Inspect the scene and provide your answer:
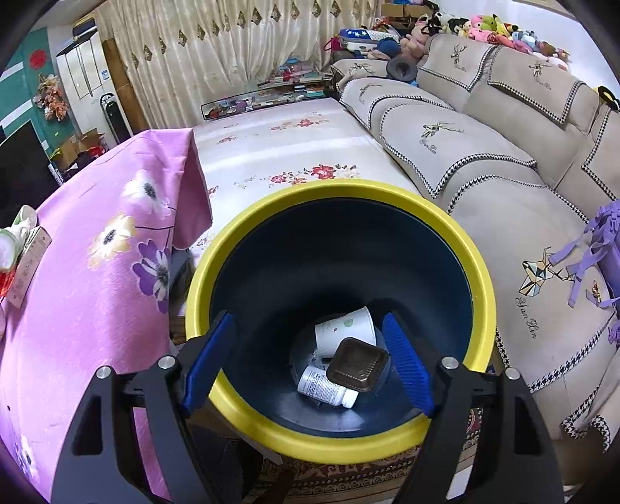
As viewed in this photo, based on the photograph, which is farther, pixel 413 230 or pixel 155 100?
pixel 155 100

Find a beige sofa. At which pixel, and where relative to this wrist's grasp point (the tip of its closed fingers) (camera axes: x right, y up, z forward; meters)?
(484, 163), offset (0.568, 0.331, 0.446)

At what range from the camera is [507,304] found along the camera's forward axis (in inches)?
16.62

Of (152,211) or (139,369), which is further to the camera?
(152,211)

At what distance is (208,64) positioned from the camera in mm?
1778

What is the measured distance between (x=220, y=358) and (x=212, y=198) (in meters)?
1.075

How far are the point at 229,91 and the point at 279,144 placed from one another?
1.530 metres

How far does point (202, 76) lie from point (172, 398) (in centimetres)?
289.2

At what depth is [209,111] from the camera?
197.8 cm

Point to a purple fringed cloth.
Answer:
[597, 252]

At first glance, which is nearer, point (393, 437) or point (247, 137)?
point (393, 437)

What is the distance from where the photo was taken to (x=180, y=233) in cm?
44.6

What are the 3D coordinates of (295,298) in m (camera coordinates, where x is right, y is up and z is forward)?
(-0.016, -0.057, 0.309)

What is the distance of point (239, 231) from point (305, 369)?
216 millimetres

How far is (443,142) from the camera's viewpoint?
68.1 centimetres

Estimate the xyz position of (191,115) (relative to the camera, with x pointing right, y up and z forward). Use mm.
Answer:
(-1320, 1567, 2132)

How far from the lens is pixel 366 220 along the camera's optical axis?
234mm

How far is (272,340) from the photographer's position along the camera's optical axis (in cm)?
29.8

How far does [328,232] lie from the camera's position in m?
0.250
